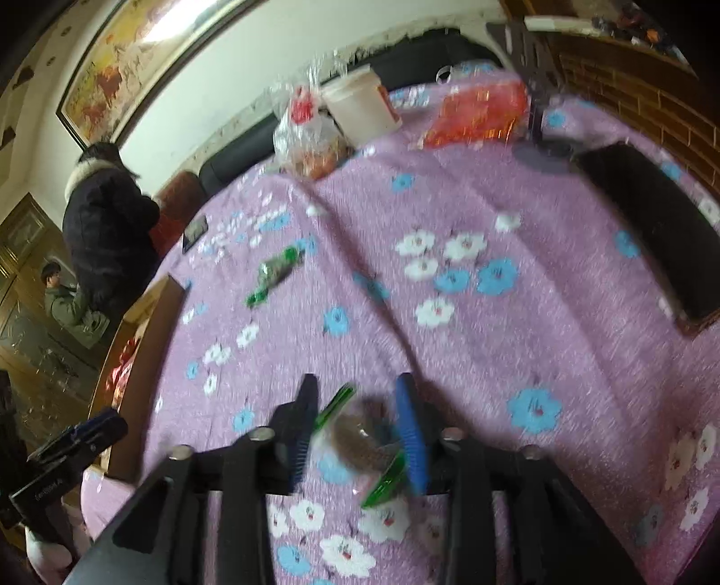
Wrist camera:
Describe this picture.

A black gripper reaches for a wrapped item with green ends on a purple floral cloth, with bags, a white tub and a black stand farther back and people in the room beyond.

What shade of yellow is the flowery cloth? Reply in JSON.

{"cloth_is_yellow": false, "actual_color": "light purple"}

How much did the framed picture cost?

The photo can't tell me what the framed picture cost.

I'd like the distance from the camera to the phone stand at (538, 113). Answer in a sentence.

The camera is 0.148 meters from the phone stand at (538, 113).

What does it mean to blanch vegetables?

Boil briefly, then chill in ice water.

